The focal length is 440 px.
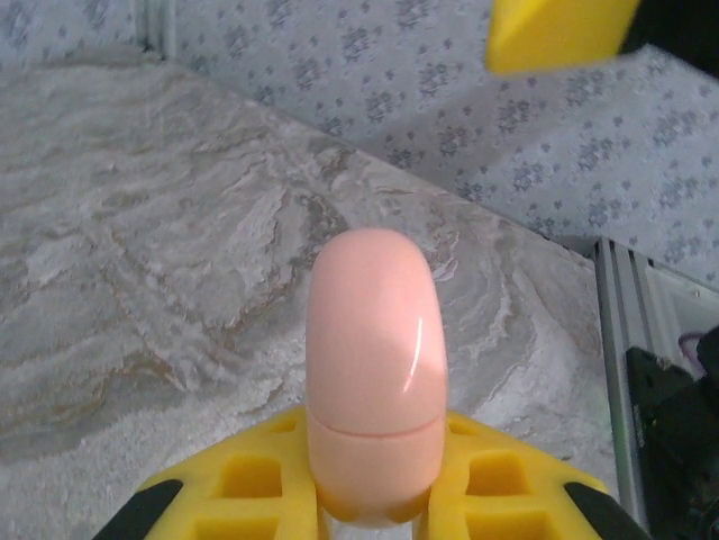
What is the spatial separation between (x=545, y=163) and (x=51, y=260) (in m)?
0.568

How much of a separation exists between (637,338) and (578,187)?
0.728 ft

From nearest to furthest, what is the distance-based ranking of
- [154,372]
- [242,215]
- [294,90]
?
[154,372] → [242,215] → [294,90]

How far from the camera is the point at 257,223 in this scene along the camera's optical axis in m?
0.428

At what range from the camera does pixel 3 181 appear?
0.370 metres

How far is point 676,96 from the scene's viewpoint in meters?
0.501

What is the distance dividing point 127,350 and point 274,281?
0.127m

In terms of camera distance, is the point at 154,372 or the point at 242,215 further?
the point at 242,215

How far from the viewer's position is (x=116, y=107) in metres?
0.494

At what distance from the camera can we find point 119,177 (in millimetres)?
416

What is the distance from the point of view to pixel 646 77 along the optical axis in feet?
1.641

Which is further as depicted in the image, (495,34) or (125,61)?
(125,61)

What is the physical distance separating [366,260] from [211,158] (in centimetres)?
46.5

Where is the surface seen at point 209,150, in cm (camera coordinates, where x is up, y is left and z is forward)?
(13.4, 17.3, 48.8)

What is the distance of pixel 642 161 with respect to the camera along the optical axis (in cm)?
55.3

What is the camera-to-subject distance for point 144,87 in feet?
1.770

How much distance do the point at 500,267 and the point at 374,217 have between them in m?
0.153

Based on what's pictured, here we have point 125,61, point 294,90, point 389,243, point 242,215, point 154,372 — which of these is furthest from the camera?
point 294,90

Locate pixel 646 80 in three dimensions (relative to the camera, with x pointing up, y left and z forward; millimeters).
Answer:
(219, -325, 502)

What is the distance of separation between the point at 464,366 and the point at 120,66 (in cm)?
55.4

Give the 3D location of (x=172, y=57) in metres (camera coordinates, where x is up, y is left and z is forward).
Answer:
(0.333, 0.302, 0.685)

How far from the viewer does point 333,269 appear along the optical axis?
64mm
